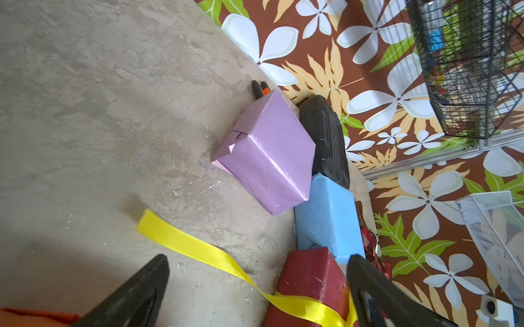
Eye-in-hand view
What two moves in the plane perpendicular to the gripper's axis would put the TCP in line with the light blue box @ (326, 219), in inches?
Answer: right: 4.5; down: 5.5
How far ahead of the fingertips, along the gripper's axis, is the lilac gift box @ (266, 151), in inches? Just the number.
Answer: 6.0
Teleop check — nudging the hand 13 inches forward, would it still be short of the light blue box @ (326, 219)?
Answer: No.
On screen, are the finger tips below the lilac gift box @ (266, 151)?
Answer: Yes.
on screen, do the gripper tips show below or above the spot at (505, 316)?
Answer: Above.
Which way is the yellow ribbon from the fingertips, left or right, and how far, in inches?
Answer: right: 2.1
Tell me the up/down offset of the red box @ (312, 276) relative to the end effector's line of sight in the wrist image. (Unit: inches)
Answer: down: 6.5
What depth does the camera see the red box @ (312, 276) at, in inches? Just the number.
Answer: 10.2
